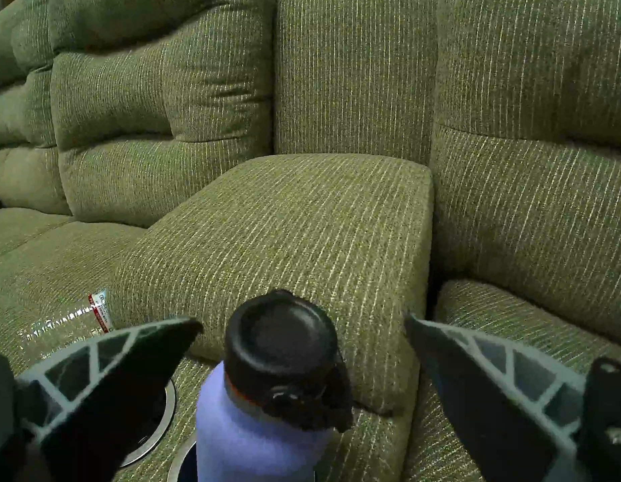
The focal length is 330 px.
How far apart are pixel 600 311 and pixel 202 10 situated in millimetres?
728

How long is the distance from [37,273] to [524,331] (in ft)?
2.576

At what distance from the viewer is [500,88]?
1.195ft

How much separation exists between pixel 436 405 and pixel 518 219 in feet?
0.798

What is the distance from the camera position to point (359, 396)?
249mm

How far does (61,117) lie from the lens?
671mm

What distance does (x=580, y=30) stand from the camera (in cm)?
28.6

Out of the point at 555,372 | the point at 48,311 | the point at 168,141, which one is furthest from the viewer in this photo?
the point at 168,141

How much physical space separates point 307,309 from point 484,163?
36.4 centimetres

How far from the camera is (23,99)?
2.441ft

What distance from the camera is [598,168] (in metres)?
0.333

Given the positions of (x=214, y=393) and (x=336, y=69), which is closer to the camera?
(x=214, y=393)

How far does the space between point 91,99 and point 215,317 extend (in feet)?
2.106

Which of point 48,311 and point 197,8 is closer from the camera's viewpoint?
point 48,311

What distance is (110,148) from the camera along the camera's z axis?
26.38 inches

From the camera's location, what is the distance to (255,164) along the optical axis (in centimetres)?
49.5

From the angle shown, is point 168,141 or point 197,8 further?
point 168,141

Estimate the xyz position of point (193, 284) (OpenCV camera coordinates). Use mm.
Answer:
(-105, 39, 287)

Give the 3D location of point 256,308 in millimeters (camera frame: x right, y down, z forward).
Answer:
(-24, 30, 144)

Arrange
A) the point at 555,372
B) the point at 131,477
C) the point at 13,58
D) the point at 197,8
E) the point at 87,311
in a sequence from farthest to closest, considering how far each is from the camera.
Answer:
1. the point at 13,58
2. the point at 197,8
3. the point at 87,311
4. the point at 131,477
5. the point at 555,372

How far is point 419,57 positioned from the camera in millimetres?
499

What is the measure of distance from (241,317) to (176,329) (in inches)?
1.79

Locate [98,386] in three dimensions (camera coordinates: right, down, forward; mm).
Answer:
(-42, 29, 60)
